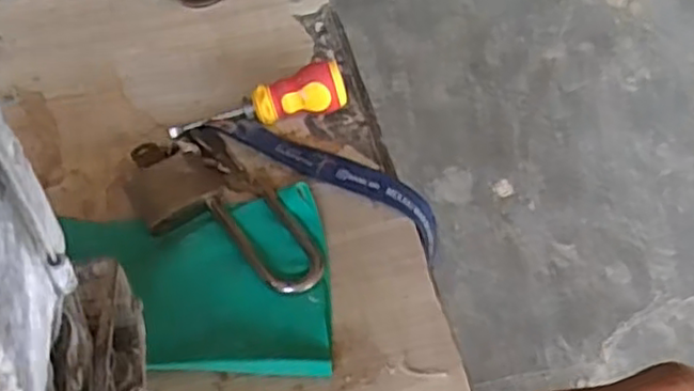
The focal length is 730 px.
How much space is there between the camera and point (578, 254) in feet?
3.239

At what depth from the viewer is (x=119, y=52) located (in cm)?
55.1

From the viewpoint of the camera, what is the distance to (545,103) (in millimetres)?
1141

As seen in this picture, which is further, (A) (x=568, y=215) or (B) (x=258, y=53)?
(A) (x=568, y=215)

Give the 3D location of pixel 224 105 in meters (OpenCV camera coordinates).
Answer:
(-0.086, -0.063, 0.516)

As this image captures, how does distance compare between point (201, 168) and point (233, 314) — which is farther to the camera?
point (201, 168)

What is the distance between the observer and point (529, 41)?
122.3 cm

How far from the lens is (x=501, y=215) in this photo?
1024 mm

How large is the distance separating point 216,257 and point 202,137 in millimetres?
89

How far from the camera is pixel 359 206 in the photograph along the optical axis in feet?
1.501

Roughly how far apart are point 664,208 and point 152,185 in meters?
0.805

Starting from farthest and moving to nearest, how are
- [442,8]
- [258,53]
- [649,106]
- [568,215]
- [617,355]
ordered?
[442,8] > [649,106] > [568,215] > [617,355] > [258,53]

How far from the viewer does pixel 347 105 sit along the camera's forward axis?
0.511 metres

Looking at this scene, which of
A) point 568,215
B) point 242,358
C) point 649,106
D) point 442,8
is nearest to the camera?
point 242,358

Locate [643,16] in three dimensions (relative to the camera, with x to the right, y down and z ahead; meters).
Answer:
(0.512, -0.309, 1.270)

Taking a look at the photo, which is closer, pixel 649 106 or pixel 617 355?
pixel 617 355

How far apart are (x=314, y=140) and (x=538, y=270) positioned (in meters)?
0.572

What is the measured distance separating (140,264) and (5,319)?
11.25 inches

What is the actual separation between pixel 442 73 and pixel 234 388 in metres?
0.862

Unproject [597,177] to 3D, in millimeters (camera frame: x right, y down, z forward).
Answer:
(357, -25, 1048)

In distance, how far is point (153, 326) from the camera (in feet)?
1.322

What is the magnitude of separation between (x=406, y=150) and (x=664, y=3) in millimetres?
566

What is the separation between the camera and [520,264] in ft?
3.222
